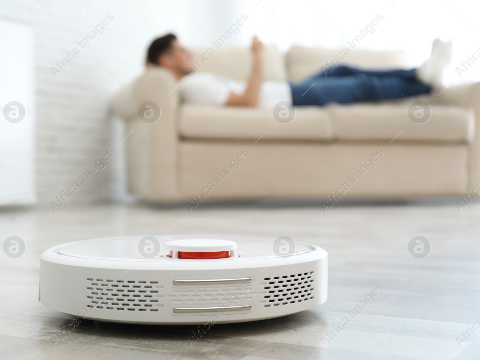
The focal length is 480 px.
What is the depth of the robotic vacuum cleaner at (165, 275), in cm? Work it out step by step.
Endpoints: (40, 279), (327, 279)
Actual span ≈ 30.7 cm
Span in the image = 327 − 40 = 287 px
Distance = focal length × actual span ÷ span in the image = 480 × 30.7 ÷ 287 = 51.3 cm
